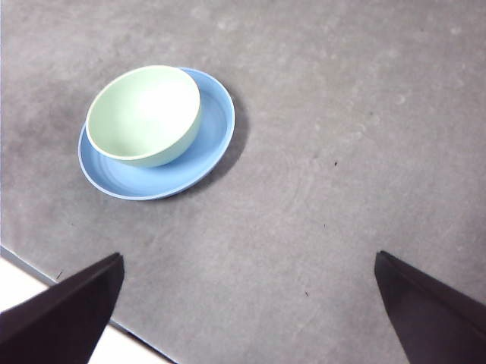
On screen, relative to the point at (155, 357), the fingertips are higher.
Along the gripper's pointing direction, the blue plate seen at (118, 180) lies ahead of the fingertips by 0.279 metres.
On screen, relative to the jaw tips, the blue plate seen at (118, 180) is higher.
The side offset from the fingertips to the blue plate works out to 0.156 metres left.
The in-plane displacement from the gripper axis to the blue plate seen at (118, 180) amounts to 0.156 metres left and 0.075 metres down.
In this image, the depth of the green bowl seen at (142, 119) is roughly 0.444 metres.
